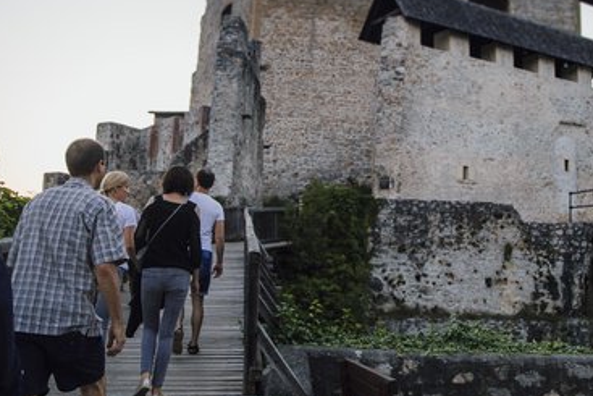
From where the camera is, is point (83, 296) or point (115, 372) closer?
point (83, 296)

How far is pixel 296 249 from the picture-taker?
1202 centimetres

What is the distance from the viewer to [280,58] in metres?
24.5

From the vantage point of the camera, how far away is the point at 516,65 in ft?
60.0

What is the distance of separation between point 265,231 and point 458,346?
520 centimetres

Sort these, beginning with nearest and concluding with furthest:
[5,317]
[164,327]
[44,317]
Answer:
[5,317] → [44,317] → [164,327]

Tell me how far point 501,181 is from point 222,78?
760cm

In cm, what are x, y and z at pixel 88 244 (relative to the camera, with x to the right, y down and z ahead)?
(-100, 22, 362)

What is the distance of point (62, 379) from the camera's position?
3.47 meters

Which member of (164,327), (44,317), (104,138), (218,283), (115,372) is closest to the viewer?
(44,317)

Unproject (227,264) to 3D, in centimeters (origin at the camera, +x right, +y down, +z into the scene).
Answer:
(-100, 96, 1066)

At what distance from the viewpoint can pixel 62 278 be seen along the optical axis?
11.5 ft

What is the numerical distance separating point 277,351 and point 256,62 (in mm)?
13096

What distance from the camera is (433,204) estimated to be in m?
12.2

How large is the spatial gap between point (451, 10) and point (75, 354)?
619 inches

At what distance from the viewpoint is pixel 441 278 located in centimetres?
1201

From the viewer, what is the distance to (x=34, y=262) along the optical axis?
3.54 meters

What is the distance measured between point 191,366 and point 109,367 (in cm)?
67

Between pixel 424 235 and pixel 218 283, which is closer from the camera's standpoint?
pixel 218 283

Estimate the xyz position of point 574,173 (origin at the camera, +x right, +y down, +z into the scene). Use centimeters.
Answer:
(758, -64, 1854)

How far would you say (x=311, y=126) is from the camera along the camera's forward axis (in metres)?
23.9

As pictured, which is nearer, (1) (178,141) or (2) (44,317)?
(2) (44,317)

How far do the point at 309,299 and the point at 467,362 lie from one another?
5140 millimetres
